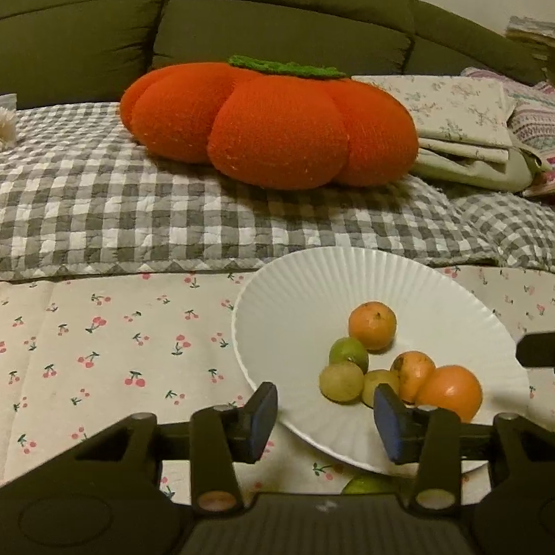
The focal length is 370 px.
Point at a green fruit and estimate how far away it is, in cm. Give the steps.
Location: (351, 350)
Opposite edges: (331, 348), (368, 358)
Size in the image = √((368 − 331)² + (358 − 348)²) = 38 px
True size ≈ 2.5 cm
Depth = focal length × true size ÷ size in the image = 370 × 2.5 ÷ 38 = 24.3 cm
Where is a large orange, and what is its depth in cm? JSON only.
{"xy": [451, 386], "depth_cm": 19.8}
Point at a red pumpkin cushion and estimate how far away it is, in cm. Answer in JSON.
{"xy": [276, 131], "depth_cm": 29.0}
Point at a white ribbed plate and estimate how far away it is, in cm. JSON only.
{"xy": [295, 304], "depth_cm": 27.3}
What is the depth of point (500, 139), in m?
0.516
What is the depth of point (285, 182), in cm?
32.1
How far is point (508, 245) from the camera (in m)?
0.469
